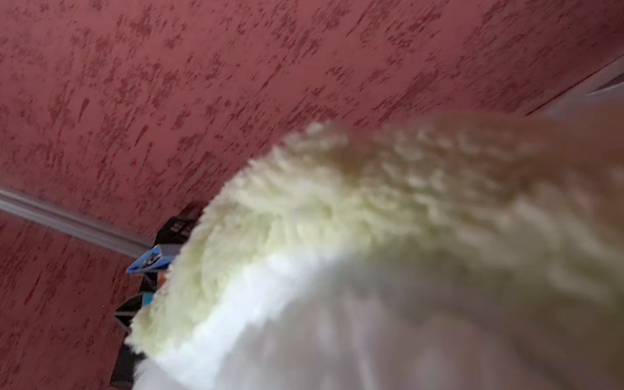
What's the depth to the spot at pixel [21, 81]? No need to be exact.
23 in, roughly.

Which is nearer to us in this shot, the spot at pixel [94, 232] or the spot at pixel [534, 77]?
The spot at pixel [534, 77] is closer.

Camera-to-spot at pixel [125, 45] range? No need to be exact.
The depth is 20 in.

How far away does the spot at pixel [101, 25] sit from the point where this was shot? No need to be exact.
I'd estimate 19 in.

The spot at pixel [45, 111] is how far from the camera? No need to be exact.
I'd estimate 25 in.

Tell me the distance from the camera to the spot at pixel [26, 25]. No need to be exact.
Roughly 19 in from the viewpoint.

